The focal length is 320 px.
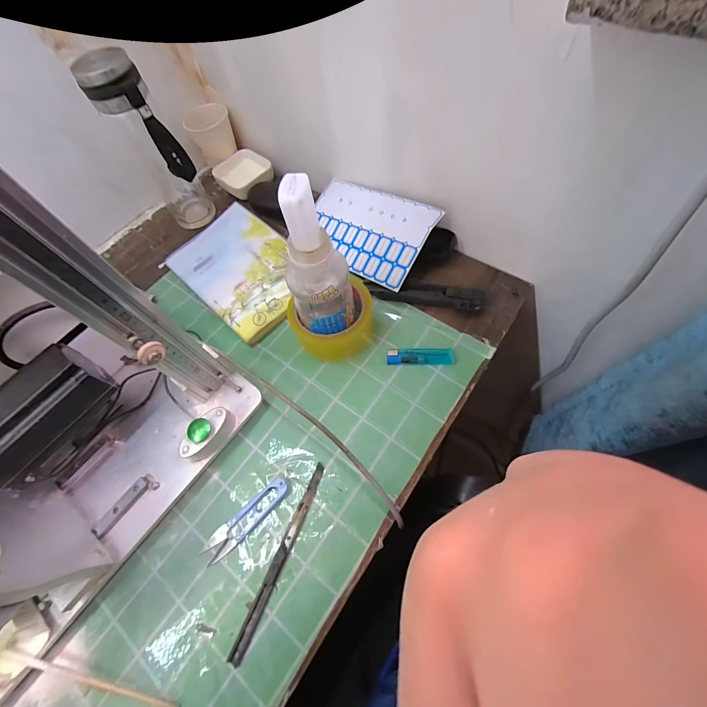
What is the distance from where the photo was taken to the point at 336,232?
0.47 metres

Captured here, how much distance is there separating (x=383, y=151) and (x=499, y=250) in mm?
196

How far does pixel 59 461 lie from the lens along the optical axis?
14.11 inches

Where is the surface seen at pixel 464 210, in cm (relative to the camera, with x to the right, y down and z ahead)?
(14.0, -17.9, 40.4)

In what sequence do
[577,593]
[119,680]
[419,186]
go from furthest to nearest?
[419,186] > [119,680] > [577,593]

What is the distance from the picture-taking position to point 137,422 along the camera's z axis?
36.5cm

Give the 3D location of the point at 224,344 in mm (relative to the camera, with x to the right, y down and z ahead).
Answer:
(-166, -12, 414)

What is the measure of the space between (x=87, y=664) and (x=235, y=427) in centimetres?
23.6

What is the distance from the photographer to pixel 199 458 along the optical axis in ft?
1.11

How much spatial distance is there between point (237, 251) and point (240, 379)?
203 mm

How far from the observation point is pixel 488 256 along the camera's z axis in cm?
43.2

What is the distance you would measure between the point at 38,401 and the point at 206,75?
1.698 feet

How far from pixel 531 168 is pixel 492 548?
34.1 centimetres

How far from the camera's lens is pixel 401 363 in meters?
0.38

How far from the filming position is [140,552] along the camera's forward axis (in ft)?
1.05

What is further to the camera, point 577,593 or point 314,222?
point 314,222

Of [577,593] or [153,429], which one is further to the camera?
[153,429]

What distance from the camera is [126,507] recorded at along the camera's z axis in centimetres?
32.0

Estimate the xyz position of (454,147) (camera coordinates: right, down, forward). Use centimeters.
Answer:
(10.9, -22.3, 34.8)

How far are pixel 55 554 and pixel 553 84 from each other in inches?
21.60

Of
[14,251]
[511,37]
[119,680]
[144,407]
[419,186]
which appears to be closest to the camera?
[14,251]

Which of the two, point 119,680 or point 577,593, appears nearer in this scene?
point 577,593

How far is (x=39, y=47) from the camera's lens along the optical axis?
0.37m
